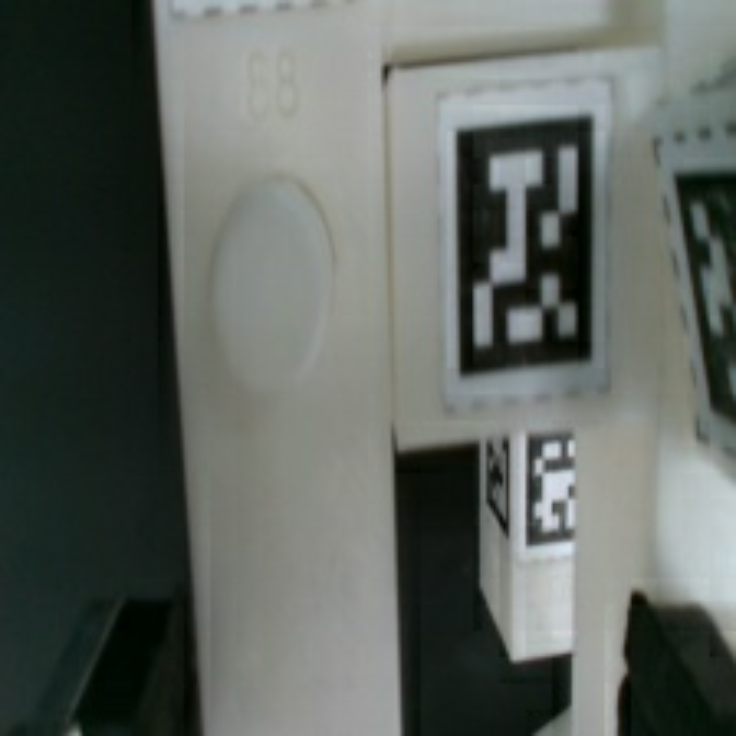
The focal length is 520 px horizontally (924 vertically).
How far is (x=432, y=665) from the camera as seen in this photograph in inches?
8.30

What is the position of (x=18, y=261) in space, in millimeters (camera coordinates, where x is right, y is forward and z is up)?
(-116, 169, 19)

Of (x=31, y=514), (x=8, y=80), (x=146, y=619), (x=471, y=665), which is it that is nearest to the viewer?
(x=146, y=619)

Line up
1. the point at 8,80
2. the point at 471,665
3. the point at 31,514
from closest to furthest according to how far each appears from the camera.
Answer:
the point at 8,80 < the point at 31,514 < the point at 471,665

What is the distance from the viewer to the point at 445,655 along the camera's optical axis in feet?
0.690

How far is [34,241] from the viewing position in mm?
169

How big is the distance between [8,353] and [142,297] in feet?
0.152

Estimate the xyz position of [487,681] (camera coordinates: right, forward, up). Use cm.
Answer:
(4.7, 21.4, -7.4)

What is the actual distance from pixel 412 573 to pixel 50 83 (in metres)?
0.154

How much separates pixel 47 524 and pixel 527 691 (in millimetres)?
189

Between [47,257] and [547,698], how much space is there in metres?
0.209

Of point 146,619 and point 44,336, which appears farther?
point 44,336

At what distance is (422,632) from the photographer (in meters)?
0.208

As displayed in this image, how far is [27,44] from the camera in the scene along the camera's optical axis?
0.158 metres

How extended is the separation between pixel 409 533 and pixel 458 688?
0.047m

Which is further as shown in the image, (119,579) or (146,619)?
(119,579)

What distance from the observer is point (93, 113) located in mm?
163

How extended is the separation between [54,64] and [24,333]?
0.052 meters

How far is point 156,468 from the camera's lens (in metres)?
0.187

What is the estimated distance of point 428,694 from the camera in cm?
21.3

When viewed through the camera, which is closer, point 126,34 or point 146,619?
point 146,619

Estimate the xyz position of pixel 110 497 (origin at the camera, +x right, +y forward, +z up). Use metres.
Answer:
(-0.095, 0.189, -0.028)

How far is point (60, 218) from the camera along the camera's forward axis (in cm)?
16.8
